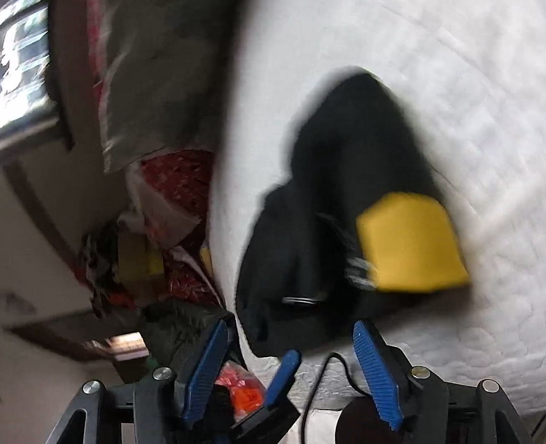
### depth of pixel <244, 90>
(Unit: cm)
around 35.1 centimetres

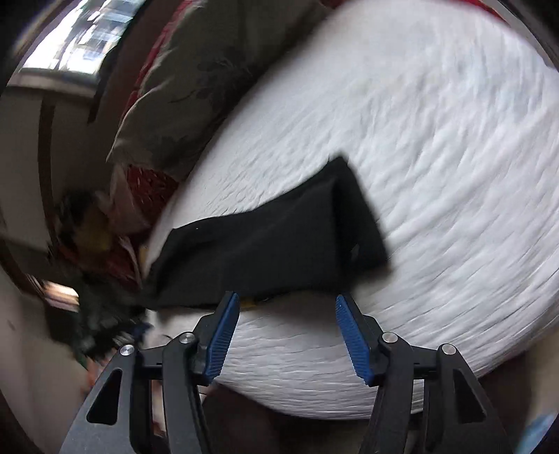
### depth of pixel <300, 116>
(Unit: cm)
around 23.7 centimetres

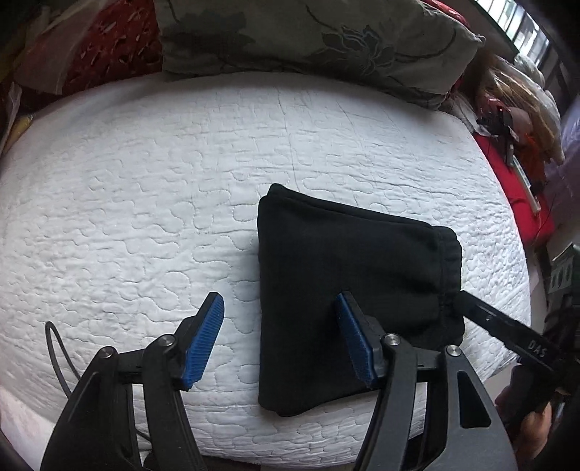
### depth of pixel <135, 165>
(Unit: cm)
around 19.2 centimetres

